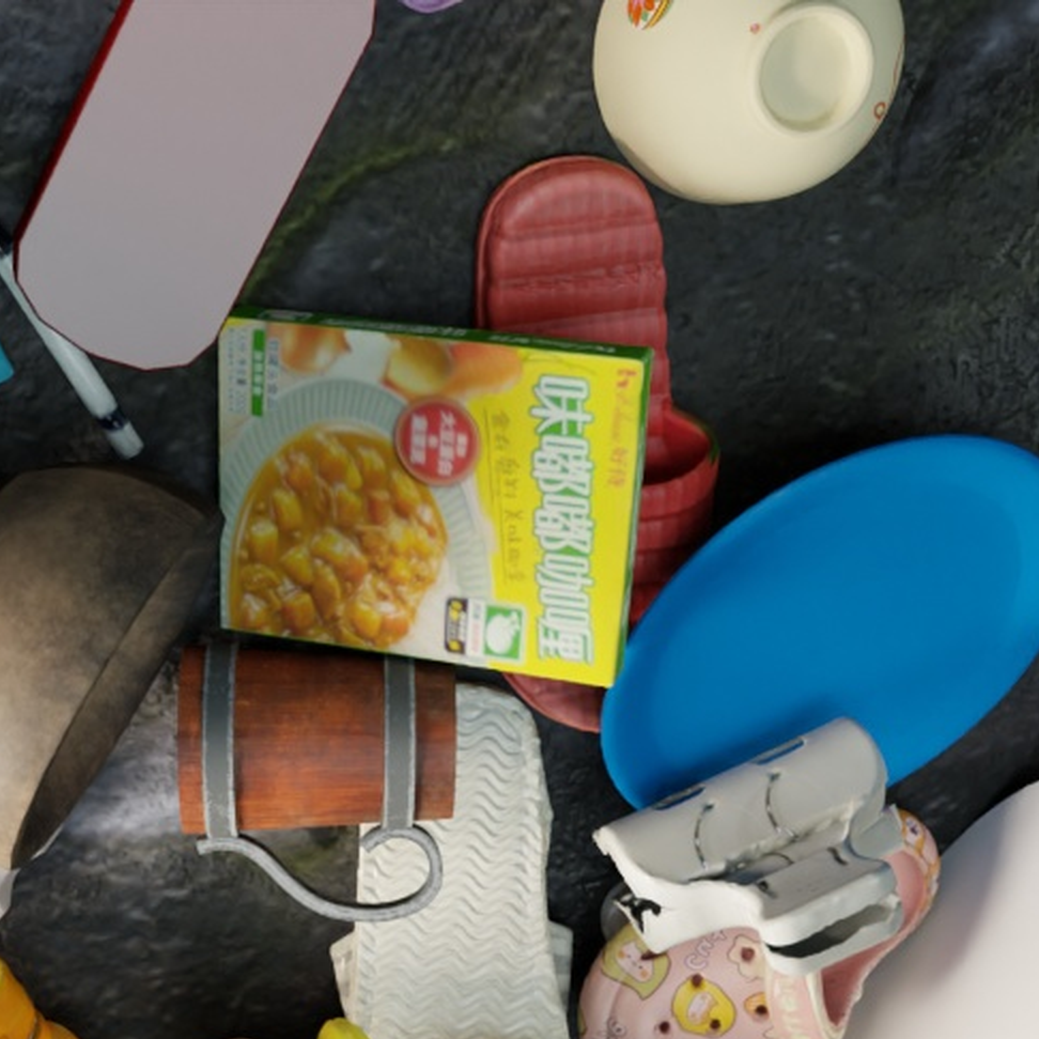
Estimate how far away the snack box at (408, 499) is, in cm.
77.3
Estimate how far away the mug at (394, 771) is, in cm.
81.7
